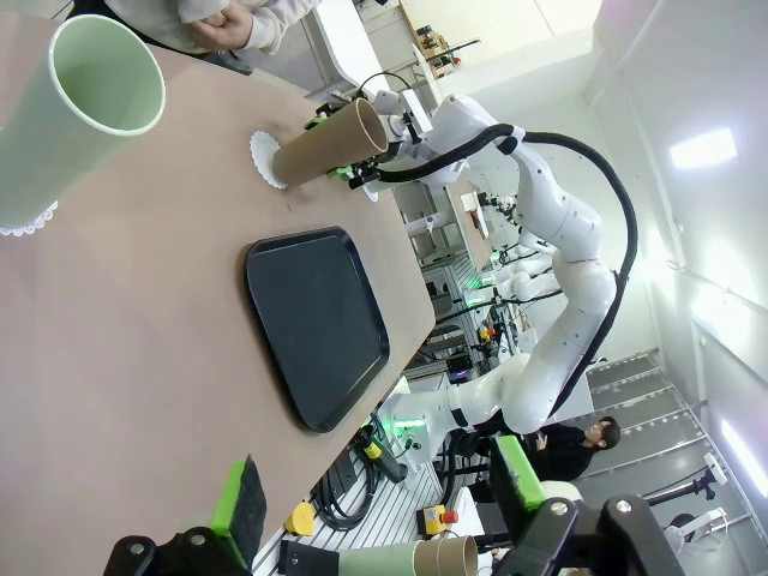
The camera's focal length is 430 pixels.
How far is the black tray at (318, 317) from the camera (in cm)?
63.4
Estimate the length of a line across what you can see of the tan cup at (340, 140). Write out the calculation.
Physical span ~ 17.6 cm
Edges: (274, 173), (380, 121)
Span in pixels = sqrt((380 - 274)**2 + (173 - 121)**2) = 118 px
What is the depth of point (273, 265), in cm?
56.5
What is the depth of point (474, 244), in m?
2.530
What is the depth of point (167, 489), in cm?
31.5
